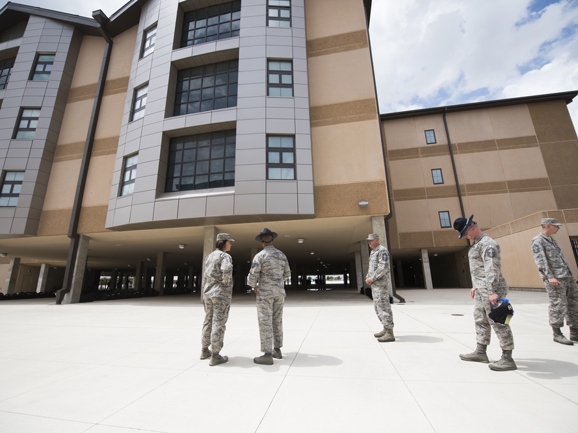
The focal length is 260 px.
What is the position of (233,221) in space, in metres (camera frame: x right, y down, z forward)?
(-2.70, 0.26, 12.75)

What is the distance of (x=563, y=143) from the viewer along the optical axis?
21316 millimetres

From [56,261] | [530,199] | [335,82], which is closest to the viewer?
[335,82]

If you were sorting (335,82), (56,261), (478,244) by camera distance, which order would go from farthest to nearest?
(56,261), (335,82), (478,244)

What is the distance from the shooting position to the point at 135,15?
17519 millimetres

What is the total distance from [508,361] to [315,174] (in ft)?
33.1

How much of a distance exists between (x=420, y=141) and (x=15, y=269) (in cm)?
3956

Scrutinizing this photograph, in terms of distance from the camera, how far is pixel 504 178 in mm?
21678

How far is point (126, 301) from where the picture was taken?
16215 mm

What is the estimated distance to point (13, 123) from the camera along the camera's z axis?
16.7 meters

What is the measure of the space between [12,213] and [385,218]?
20.9 m

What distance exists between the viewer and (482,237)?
3.94 m

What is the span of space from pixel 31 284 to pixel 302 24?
40.6 meters

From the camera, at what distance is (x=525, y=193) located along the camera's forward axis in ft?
69.2

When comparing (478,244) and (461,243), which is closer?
(478,244)

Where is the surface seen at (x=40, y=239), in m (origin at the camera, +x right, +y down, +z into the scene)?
(-15.99, 1.51, 16.91)

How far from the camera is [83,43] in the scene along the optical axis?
1918cm

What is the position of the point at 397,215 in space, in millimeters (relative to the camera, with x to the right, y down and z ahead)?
(9454, -46, 23093)

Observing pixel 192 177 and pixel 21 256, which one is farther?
pixel 21 256

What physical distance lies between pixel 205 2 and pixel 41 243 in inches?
758

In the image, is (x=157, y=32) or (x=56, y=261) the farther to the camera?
(x=56, y=261)

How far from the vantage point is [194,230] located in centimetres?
1460

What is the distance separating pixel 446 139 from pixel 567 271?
22.2 meters
